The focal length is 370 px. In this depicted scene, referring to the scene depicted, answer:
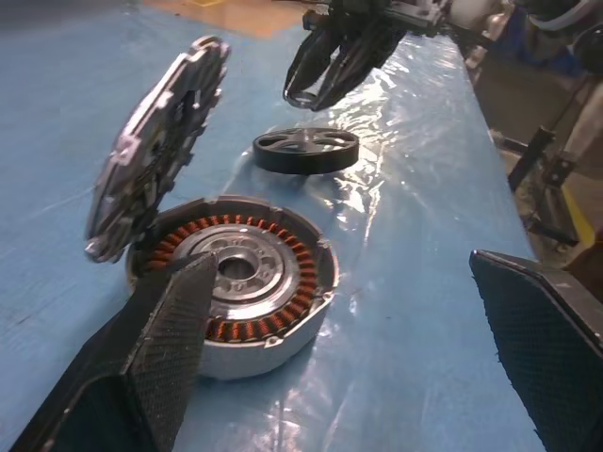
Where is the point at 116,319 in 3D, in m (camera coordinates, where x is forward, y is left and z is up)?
(0.069, 0.035, -0.017)

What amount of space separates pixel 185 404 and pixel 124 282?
0.413 feet

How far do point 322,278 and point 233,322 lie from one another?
49 mm

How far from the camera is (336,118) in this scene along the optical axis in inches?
15.40

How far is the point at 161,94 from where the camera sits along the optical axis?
0.100 m

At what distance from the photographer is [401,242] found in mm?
247

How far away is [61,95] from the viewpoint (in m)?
0.330

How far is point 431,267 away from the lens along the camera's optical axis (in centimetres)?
23.2

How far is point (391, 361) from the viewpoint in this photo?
177mm

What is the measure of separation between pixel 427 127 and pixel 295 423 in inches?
14.13

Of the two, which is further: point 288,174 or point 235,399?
point 288,174

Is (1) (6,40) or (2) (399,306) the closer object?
(2) (399,306)

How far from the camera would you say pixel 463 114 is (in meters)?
0.479

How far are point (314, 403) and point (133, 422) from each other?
107 millimetres

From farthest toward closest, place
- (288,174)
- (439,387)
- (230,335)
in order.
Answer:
(288,174) > (439,387) > (230,335)

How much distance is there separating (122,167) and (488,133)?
1.478ft

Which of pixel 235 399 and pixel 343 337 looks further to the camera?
pixel 343 337

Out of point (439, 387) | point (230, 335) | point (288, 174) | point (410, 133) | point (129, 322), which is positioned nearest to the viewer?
point (129, 322)

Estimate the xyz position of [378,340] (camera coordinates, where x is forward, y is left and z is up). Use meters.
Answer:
(0.185, -0.037, -0.056)

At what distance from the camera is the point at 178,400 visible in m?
0.077

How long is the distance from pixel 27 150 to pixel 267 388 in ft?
0.798

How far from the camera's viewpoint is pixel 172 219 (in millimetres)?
185

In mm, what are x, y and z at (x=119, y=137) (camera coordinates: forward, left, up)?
(96, 48, 24)
